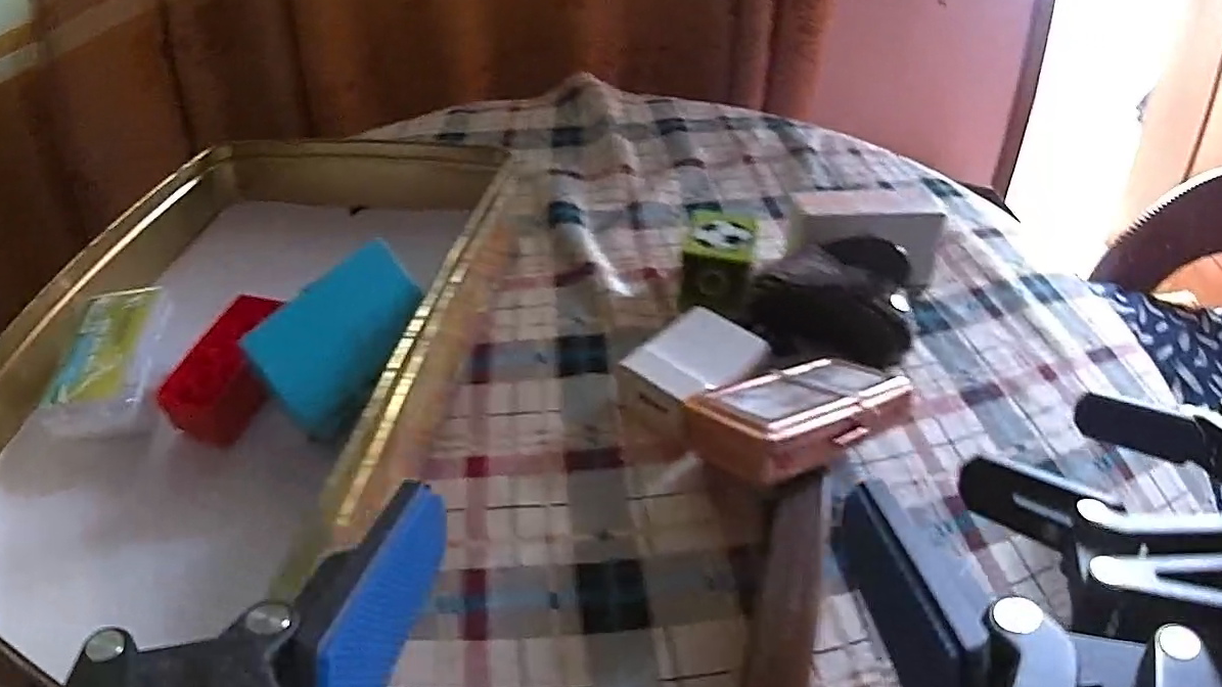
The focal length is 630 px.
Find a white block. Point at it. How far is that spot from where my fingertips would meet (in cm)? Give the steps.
Where the fingertips would meet: pixel (641, 489), depth ≈ 13.1 cm
White block: pixel (697, 353), depth ≈ 22.9 cm
Ahead = object depth - fingertip depth = 22.9 - 13.1 = 9.8 cm
Right of the fingertips ≈ 2.1 cm
Down from the fingertips ≈ -2.5 cm
Distance = √(ahead² + right² + down²) = √(9.8² + 2.1² + (-2.5)²) = 10.3 cm
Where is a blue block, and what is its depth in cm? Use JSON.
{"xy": [322, 349], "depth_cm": 18.5}
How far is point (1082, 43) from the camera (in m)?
0.952
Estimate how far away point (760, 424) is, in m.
0.176
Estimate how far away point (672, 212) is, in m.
0.347
